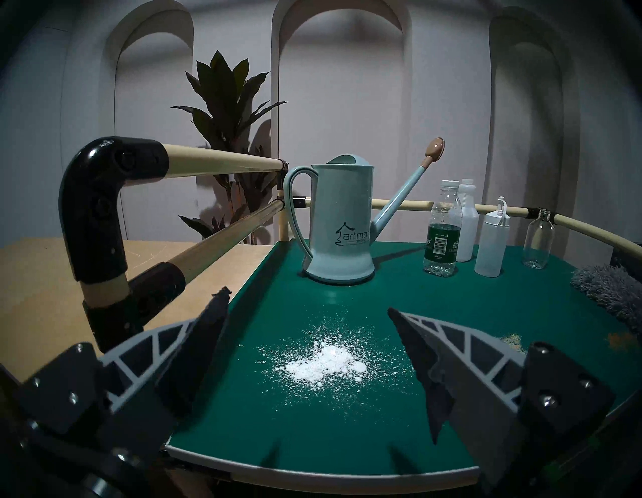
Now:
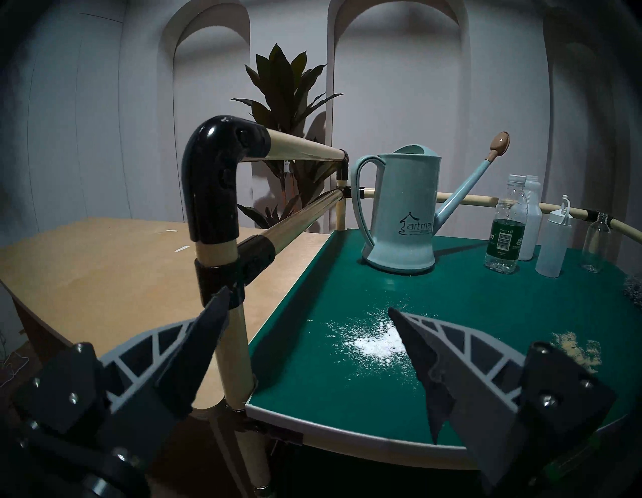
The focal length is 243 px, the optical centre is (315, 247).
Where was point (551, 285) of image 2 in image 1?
[492, 284]
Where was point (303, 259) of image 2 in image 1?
[243, 275]
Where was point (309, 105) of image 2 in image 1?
[253, 112]
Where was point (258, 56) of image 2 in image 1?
[199, 64]
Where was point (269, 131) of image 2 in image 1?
[171, 148]
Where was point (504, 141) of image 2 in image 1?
[438, 147]
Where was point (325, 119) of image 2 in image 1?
[271, 127]
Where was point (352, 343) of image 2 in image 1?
[283, 367]
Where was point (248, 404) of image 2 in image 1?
[168, 445]
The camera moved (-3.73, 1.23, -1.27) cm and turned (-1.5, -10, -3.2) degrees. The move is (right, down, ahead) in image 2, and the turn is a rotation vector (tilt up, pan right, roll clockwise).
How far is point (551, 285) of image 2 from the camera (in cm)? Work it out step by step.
In image 1: (492, 284)
Lens distortion: too large to triangulate
Depth ≈ 38.2 cm
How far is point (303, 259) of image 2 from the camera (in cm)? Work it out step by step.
In image 1: (243, 275)
Lens distortion: small
With the camera's turn undone = (243, 275) rotated by (1.5, 10, 3.2) degrees = (286, 265)
Disparity in x = 286 - 303 = -17 px
Pixels from centre = 286 - 315 = -29 px
Depth = (focal length * move right - pixels from centre * move ahead) / disparity = (243 * (-3.73) - (-29) * (-1.27)) / (-17) = (-906.39 - 36.83) / (-17) = -943.22 / (-17) = 55.5 cm
